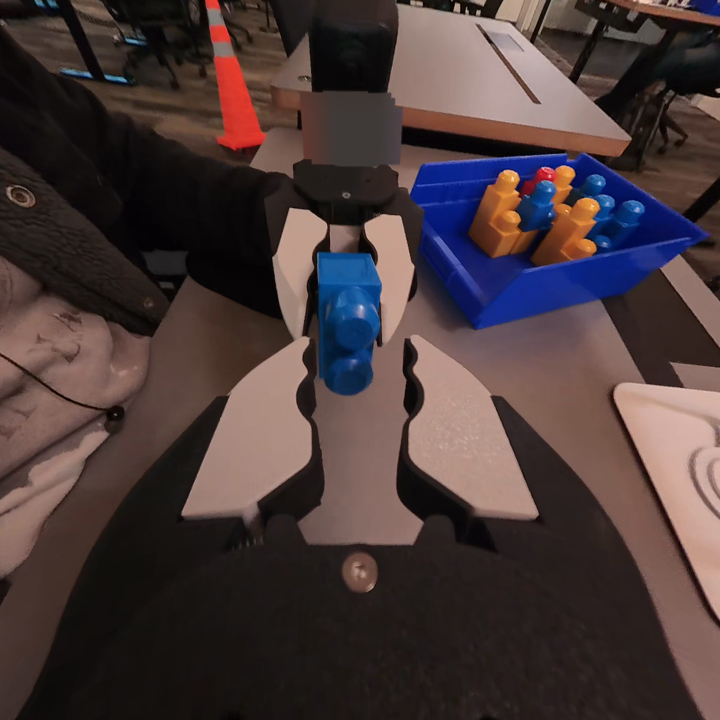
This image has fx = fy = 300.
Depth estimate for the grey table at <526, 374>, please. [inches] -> 13.5 inches
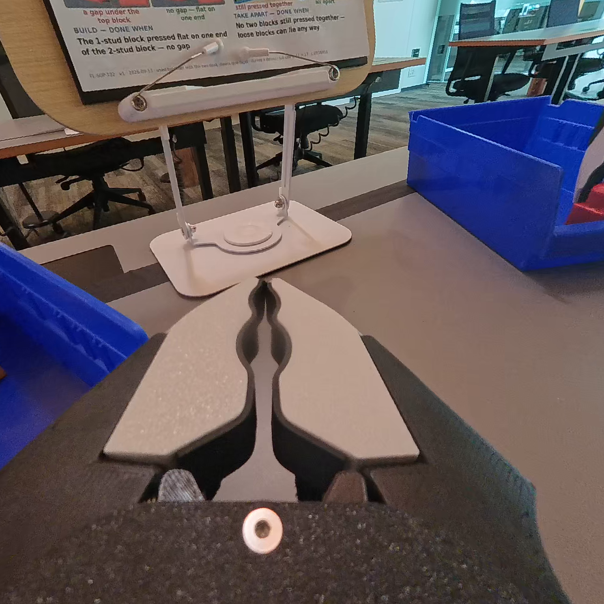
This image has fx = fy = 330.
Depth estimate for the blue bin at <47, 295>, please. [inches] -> 7.4 inches
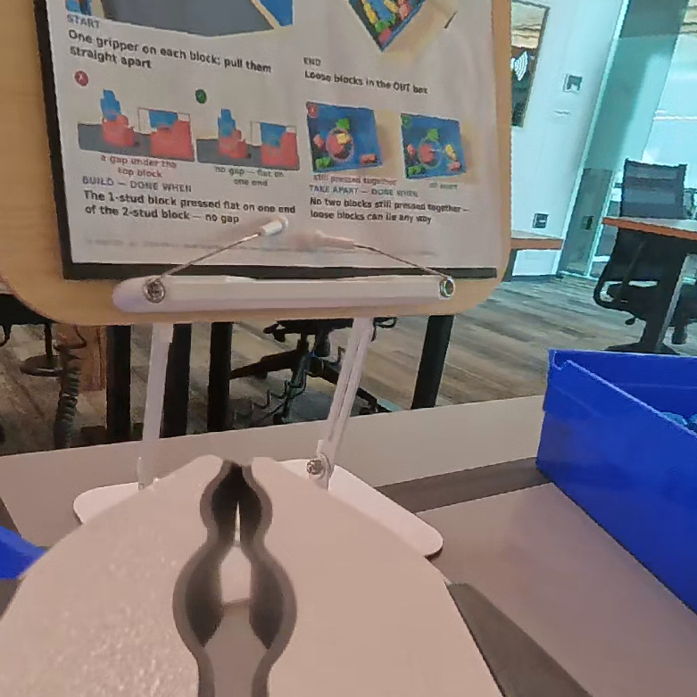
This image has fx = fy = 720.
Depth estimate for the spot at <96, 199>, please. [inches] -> 14.6 inches
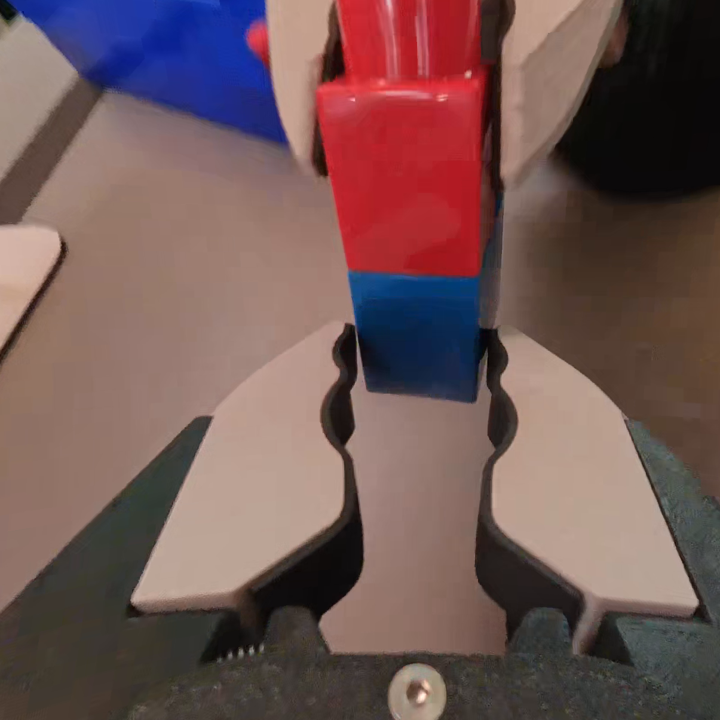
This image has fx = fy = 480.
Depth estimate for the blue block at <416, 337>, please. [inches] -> 4.6 inches
